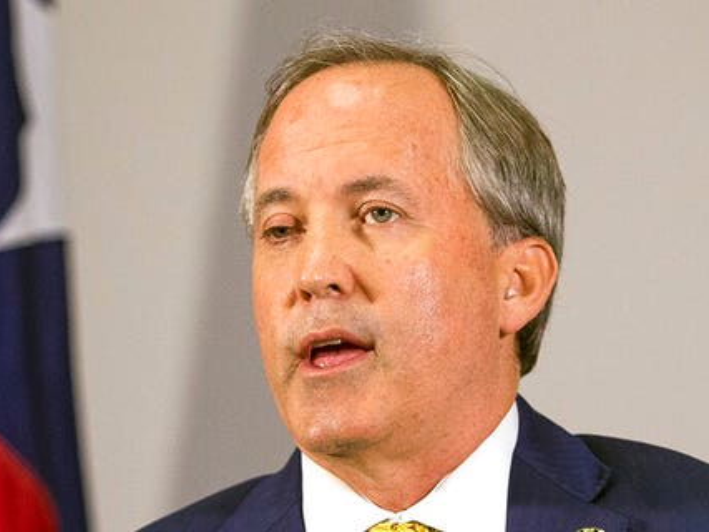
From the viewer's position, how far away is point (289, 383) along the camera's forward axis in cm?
482

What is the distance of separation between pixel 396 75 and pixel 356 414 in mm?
613

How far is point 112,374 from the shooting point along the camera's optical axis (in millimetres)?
7288

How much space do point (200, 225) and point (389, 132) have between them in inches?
90.6

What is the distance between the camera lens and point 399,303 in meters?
4.76

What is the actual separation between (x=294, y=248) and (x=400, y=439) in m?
0.29

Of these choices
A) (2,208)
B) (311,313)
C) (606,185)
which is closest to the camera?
(311,313)

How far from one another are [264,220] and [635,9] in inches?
85.6

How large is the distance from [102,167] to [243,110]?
31 cm

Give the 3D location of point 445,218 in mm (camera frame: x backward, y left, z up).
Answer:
(-4955, -119, 62)

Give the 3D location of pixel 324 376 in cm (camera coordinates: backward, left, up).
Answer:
(-473, 4, -14)

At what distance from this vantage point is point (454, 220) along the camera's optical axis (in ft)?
16.3

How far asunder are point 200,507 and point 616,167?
1.68 meters

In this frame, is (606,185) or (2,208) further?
(606,185)

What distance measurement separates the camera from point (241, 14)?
7.33 meters

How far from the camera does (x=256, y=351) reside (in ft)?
23.7

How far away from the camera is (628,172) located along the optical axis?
6967 millimetres

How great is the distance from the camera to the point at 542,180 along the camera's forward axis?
525 cm

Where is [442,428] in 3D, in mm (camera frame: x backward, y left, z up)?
(-4916, -113, -209)

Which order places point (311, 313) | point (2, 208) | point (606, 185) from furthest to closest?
point (606, 185) → point (2, 208) → point (311, 313)

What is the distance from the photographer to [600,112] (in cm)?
702

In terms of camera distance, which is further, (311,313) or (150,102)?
(150,102)

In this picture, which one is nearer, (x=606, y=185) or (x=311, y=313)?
(x=311, y=313)
